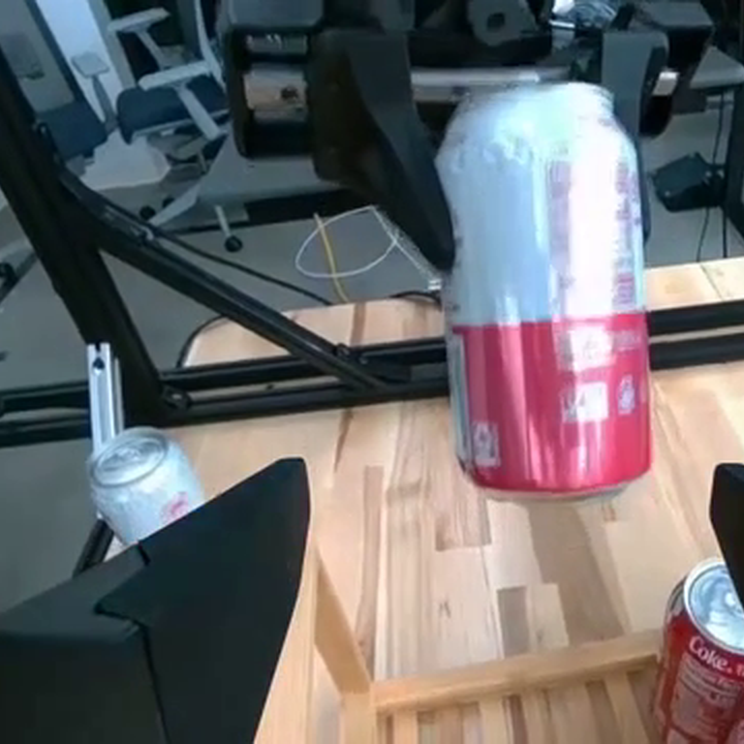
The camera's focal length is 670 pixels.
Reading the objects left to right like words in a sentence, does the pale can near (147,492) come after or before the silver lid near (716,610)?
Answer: before
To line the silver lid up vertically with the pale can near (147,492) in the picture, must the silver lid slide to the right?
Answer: no
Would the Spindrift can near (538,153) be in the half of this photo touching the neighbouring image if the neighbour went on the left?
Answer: no
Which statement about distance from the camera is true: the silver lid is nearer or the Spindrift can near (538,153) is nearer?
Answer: the Spindrift can is nearer
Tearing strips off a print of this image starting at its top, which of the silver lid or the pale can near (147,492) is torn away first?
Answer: the pale can
